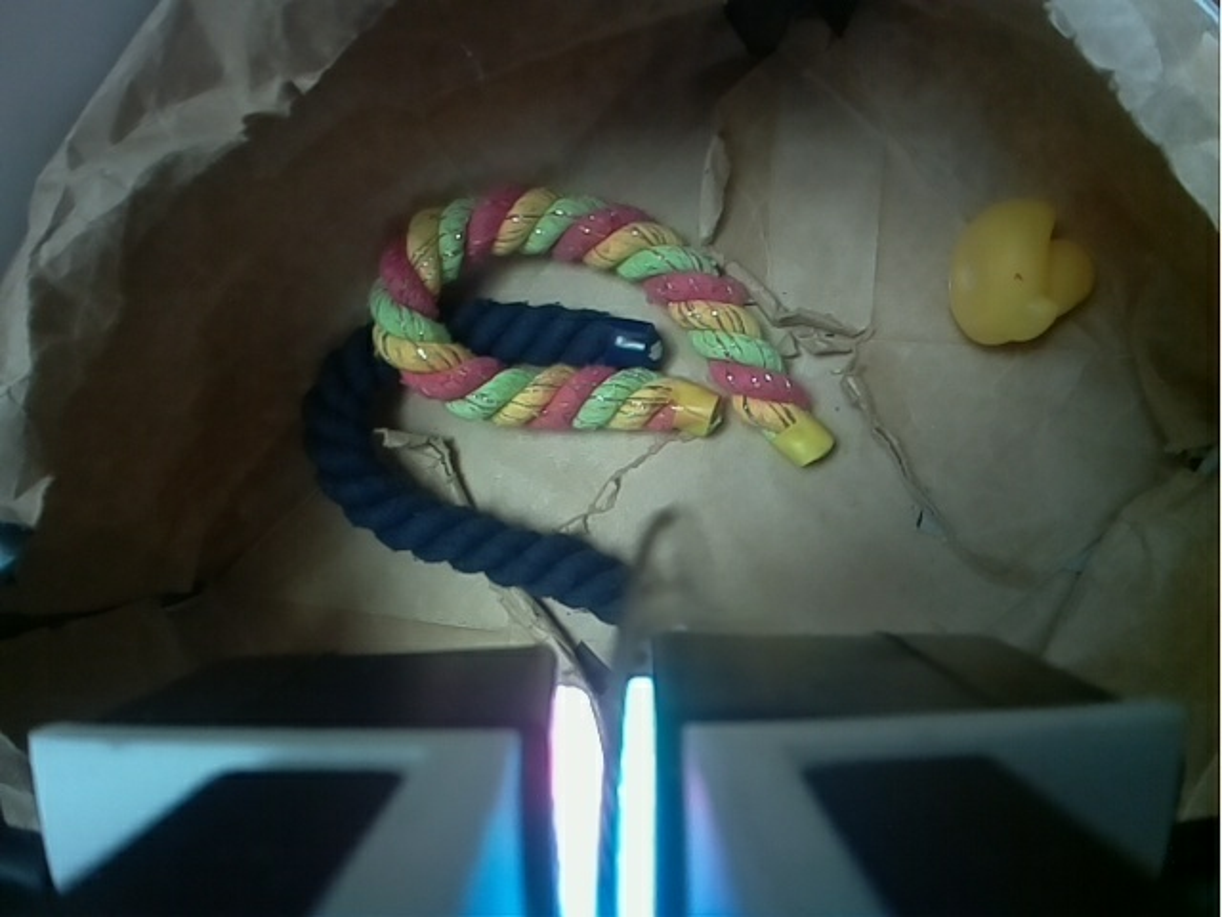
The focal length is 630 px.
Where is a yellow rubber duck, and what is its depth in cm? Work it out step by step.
Location: (1020, 272)
Endpoints: (953, 318), (1062, 235)
Size in the image = sqrt((1062 - 953)^2 + (318 - 235)^2) = 137 px
Physical size ≈ 3.1 cm
Depth = focal length * physical size / size in the image = 630 * 3.1 / 137 = 14.3 cm
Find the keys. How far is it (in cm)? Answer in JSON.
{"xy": [655, 558], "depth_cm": 18.2}
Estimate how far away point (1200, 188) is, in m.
0.066
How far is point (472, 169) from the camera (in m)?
0.170
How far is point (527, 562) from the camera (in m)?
0.172
